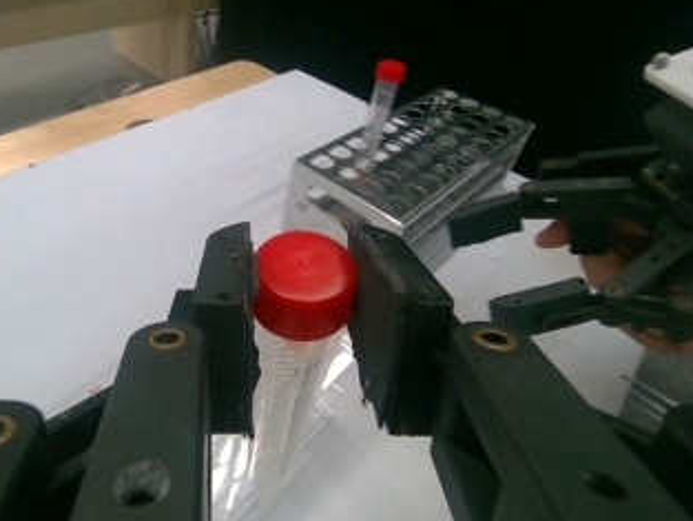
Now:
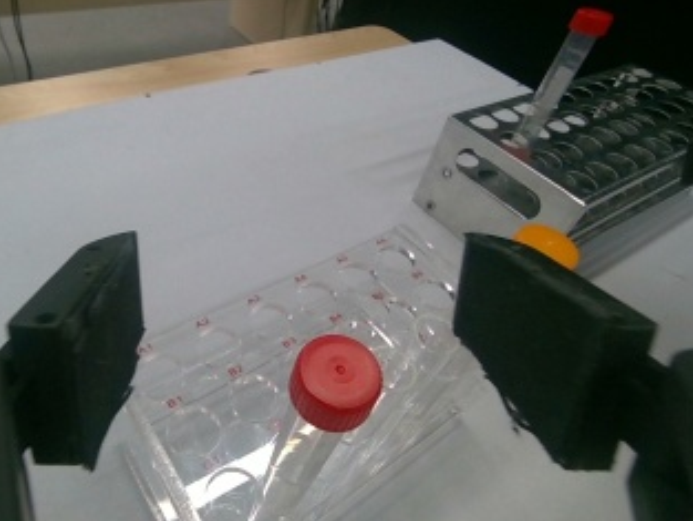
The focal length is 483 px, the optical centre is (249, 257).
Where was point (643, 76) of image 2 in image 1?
[450, 98]
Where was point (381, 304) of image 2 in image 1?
hidden
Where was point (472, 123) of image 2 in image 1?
[313, 163]
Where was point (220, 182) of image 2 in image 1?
[110, 242]
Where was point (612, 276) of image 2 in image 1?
[445, 268]
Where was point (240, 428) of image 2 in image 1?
hidden
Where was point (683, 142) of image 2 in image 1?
[477, 156]
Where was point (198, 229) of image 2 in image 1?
[94, 291]
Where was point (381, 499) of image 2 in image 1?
[272, 496]
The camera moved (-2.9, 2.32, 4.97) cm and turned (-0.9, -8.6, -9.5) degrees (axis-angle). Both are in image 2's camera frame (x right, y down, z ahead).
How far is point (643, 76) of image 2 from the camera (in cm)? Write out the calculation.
Same point in image 1: (450, 98)
Lens distortion: small
Without the rotation = (450, 98) rotated by (0.9, 8.6, 9.5) degrees = (570, 121)
Disparity in x = 570 - 643 = -73 px
Pixels from centre = 570 - 249 = 321 px
Depth = (focal length × move right - pixels from centre × move ahead) / disparity = (483 × (-2.9) - 321 × 4.97) / (-73) = (-1400.7 - 1595.37) / (-73) = -2996.07 / (-73) = 41.0 cm
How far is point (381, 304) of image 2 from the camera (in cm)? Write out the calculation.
Same point in image 1: hidden, so can't triangulate
Estimated depth ≈ 20.2 cm
